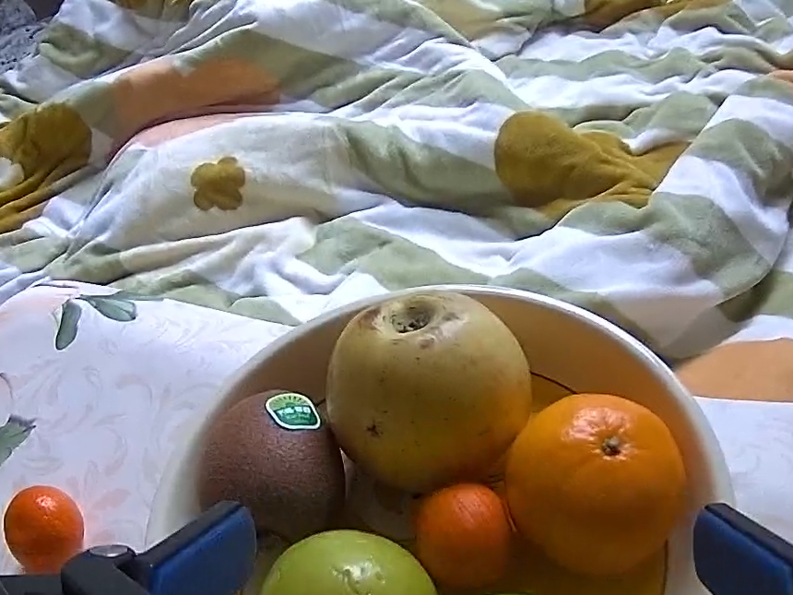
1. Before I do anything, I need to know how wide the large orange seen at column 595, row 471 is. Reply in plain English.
It's about 56 mm across.
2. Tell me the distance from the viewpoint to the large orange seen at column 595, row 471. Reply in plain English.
Estimated at 198 mm.
